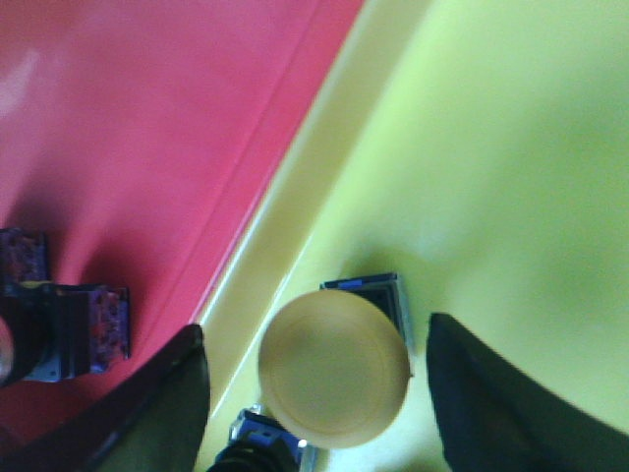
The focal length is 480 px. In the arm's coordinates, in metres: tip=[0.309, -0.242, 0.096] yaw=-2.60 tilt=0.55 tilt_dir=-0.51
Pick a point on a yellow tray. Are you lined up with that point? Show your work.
Yellow tray: at (455, 161)
Spot straight below the gripper: (326, 356)
Offset right in the picture ≈ 0.032 m
Offset up in the picture ≈ 0.063 m
Picture right, in the arm's axes = (cos(yaw), sin(yaw)) = (cos(-2.60), sin(-2.60)) = (-0.857, -0.516)
Picture up, in the arm's axes = (-sin(yaw), cos(yaw)) = (0.516, -0.857)
Move = offset right × picture right + offset up × picture up = 0.032 × (-0.857, -0.516) + 0.063 × (0.516, -0.857) = (0.005, -0.071) m
Target = tip + move = (0.309, -0.242) + (0.005, -0.071) = (0.314, -0.313) m
Length of the move = √(0.005² + (-0.071)²) = 0.071 m
Lined up (within 0.02 m)? 0.071 ≥ 0.02, so no
